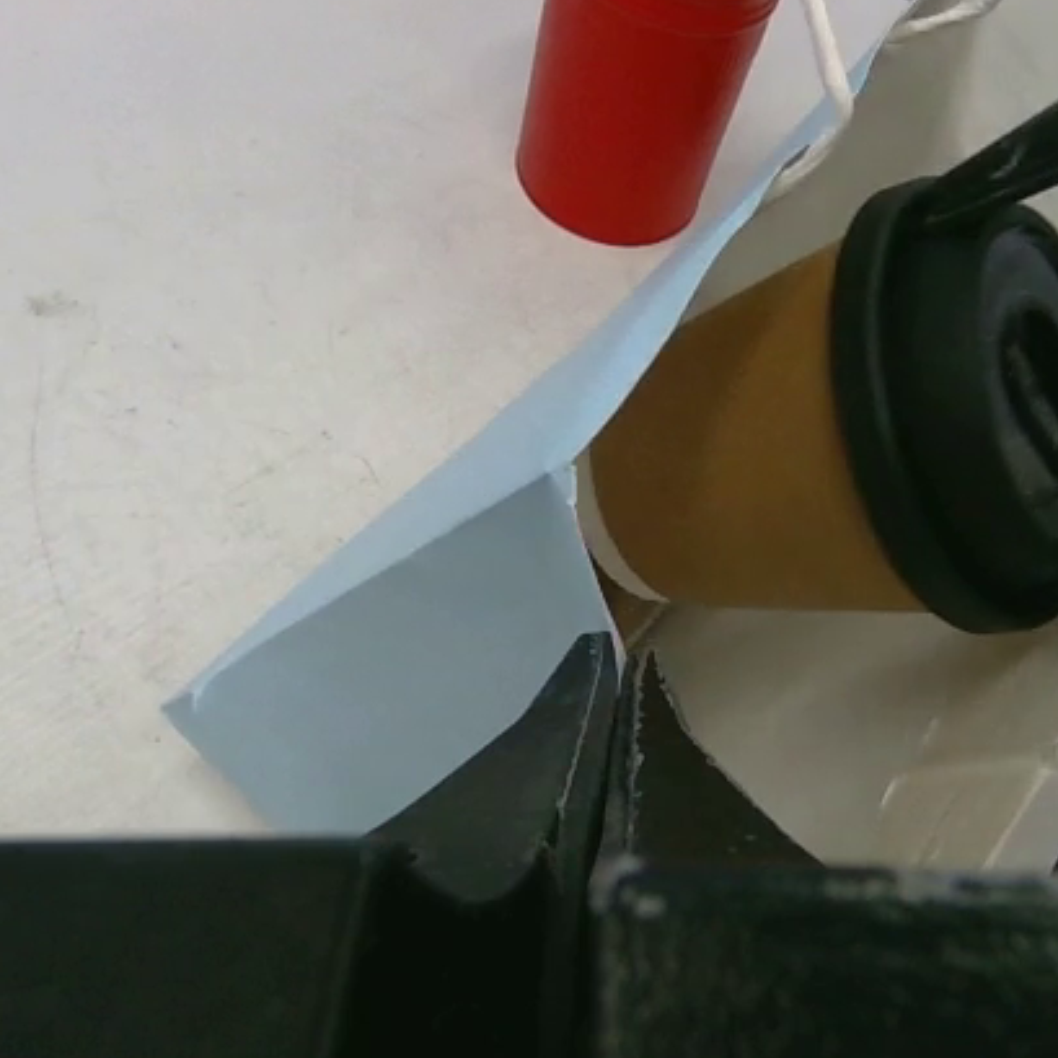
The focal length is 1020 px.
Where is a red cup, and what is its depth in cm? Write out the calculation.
Pixel: (645, 53)
Edges: (537, 44), (727, 118)
Apparent size = √((727 − 537)² + (118 − 44)²) = 204 px
Actual size ≈ 9.9 cm
Distance from the camera = focal length × actual size / apparent size = 1020 × 9.9 / 204 = 49.5 cm
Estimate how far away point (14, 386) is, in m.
0.42
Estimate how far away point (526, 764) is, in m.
0.10
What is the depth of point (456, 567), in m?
0.16
